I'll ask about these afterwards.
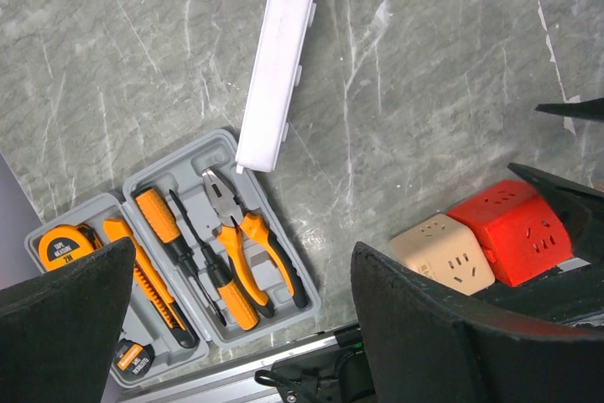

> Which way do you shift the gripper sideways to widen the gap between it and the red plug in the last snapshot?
left
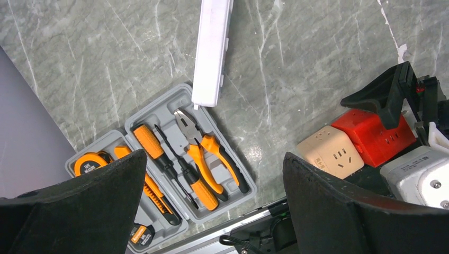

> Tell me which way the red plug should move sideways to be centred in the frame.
left
